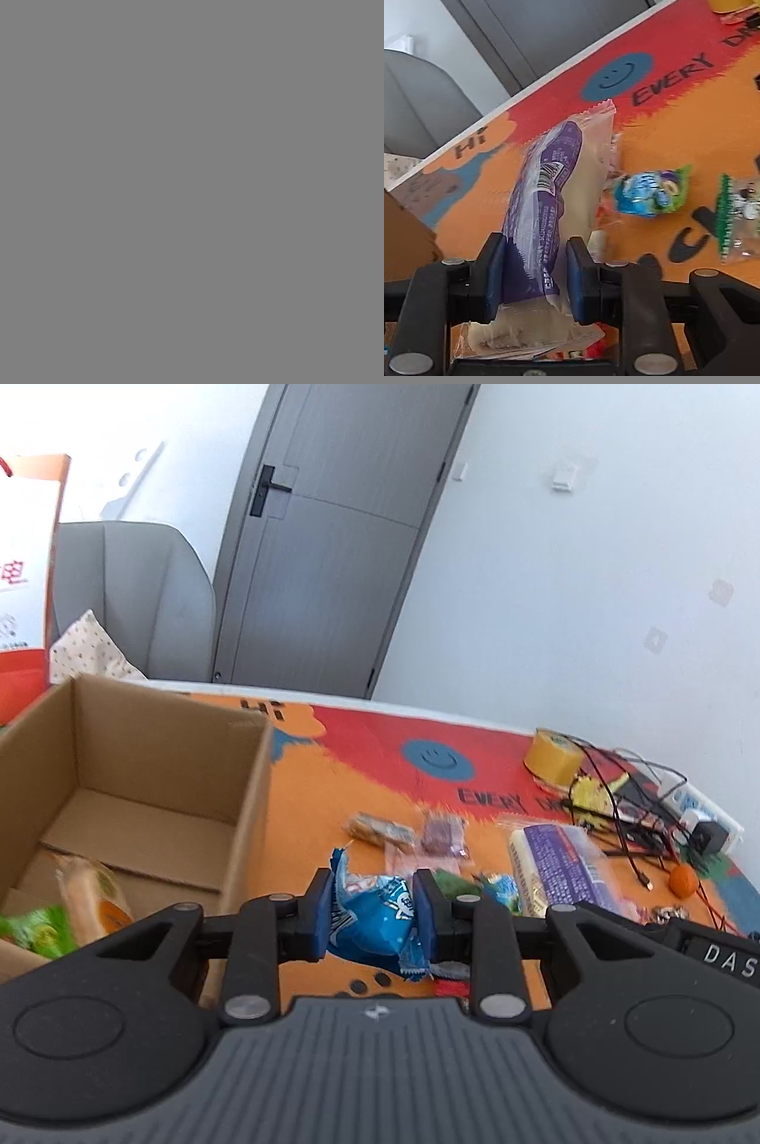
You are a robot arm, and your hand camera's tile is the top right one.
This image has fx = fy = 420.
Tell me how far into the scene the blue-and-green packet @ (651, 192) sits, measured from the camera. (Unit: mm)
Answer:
The depth is 266 mm.
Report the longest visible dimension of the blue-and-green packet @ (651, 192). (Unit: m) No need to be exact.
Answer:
I'd say 0.05 m.
